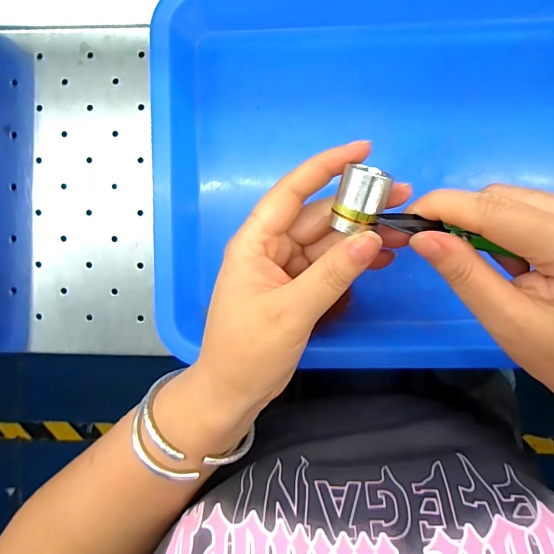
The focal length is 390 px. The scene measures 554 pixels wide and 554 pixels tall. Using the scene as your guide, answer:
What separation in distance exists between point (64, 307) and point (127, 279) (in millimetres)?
54

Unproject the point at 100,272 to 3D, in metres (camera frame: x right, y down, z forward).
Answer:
(-0.132, -0.006, 0.305)

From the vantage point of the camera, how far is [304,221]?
20.0cm

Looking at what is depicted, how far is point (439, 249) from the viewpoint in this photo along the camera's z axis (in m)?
0.17

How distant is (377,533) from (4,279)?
1.014ft

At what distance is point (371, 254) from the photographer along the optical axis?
6.78 inches

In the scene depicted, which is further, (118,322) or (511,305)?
(118,322)

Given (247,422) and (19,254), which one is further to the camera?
(19,254)

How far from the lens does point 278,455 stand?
0.25 meters

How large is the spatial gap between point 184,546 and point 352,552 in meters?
0.08

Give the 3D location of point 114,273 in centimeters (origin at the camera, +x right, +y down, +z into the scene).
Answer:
(-12.3, -0.5, 30.5)

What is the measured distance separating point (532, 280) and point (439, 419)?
0.516 ft

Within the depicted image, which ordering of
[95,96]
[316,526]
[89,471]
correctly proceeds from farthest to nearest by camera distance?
1. [95,96]
2. [89,471]
3. [316,526]

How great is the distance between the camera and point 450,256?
0.17 meters

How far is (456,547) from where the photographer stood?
19.7 cm

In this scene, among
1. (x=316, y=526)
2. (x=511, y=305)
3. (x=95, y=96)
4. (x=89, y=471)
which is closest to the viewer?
(x=511, y=305)

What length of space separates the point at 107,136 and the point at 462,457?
0.32m

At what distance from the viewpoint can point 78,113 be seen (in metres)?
0.29

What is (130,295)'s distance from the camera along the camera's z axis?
306 millimetres

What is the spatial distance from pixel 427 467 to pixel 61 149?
0.33 metres

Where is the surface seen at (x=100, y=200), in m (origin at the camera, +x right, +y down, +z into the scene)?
(-0.134, -0.060, 0.299)

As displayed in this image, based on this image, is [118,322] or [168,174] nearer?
[168,174]

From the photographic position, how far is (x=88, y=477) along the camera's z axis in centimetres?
24.6
